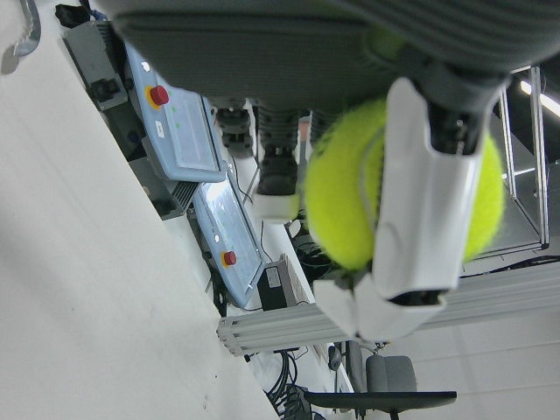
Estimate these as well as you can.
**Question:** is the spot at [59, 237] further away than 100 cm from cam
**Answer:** no

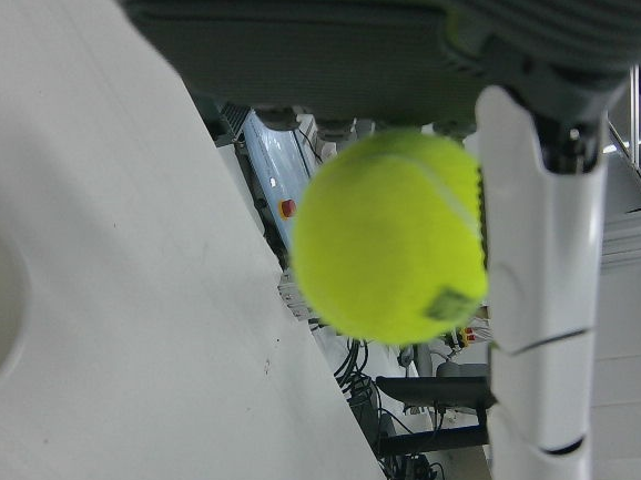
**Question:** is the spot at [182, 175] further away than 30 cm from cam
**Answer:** yes

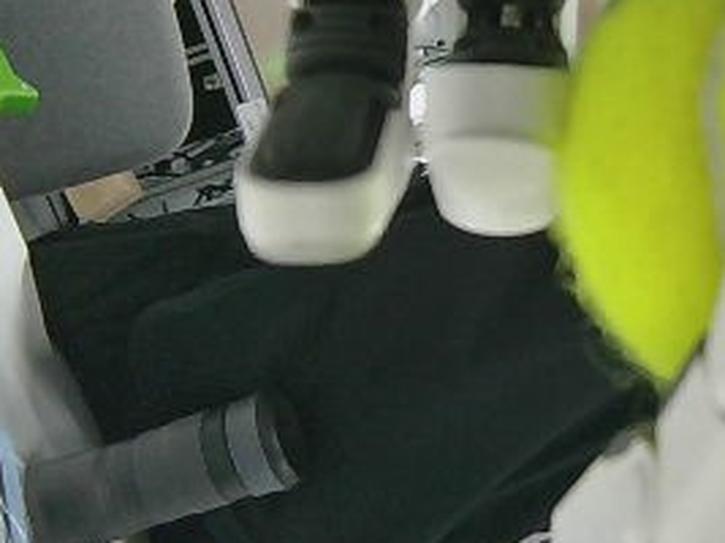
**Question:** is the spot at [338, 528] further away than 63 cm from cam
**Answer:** yes

